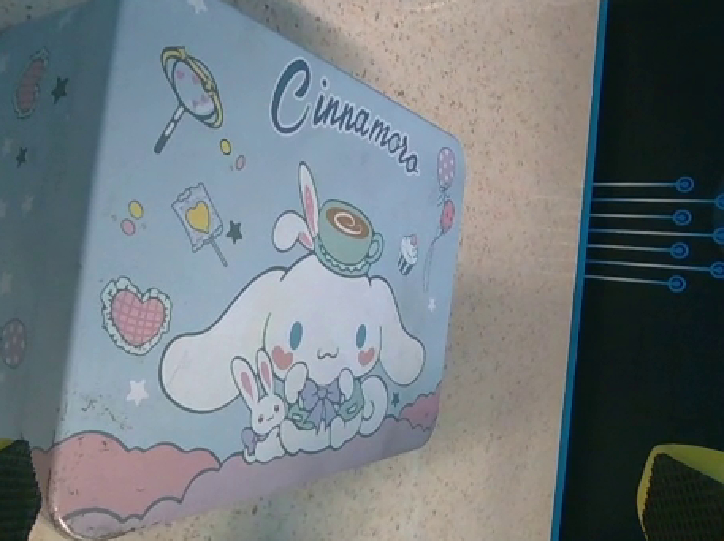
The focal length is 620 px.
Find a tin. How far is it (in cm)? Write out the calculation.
Position in the image: (198, 233)
Opposite edges: (162, 521), (239, 12)
Size in pixels = √((239 - 162)² + (521 - 12)²) = 515 px
Physical size ≈ 12.7 cm
Depth = focal length · physical size / size in pixels = 620 · 12.7 / 515 = 15.3 cm
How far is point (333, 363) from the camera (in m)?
0.198
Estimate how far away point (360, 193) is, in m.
0.203
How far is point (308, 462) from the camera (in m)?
0.190
